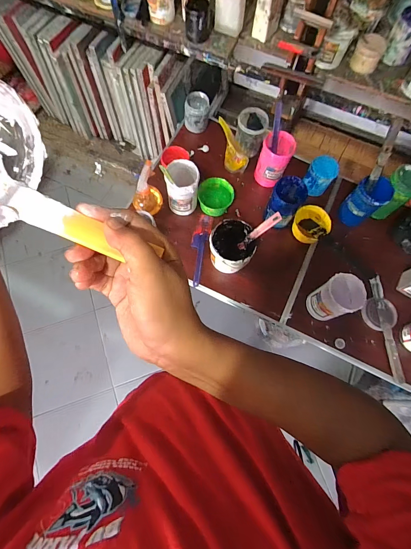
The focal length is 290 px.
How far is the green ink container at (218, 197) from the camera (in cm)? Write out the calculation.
Edge pixels: (216, 177), (216, 217)
Real size ≈ 13.0 cm
Apparent size = 217 - 177 = 40 px
Distance from the camera = focal length · real size / apparent size = 290 · 13.0 / 40 = 94.2 cm
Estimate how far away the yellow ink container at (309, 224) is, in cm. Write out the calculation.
Edge pixels: (292, 224), (331, 224)
Real size ≈ 12.7 cm
Apparent size = 331 - 292 = 39 px
Distance from the camera = focal length · real size / apparent size = 290 · 12.7 / 39 = 94.4 cm
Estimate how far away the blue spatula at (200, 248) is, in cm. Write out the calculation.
Edge pixels: (208, 215), (193, 286)
Real size ≈ 22.6 cm
Apparent size = √((208 - 193)² + (286 - 215)²) = 73 px
Distance from the camera = focal length · real size / apparent size = 290 · 22.6 / 73 = 89.8 cm
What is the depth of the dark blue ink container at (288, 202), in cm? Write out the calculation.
Edge pixels: (297, 177), (264, 219)
Real size ≈ 16.3 cm
Apparent size = √((297 - 264)² + (219 - 177)²) = 53 px
Distance from the camera = focal length · real size / apparent size = 290 · 16.3 / 53 = 89.2 cm
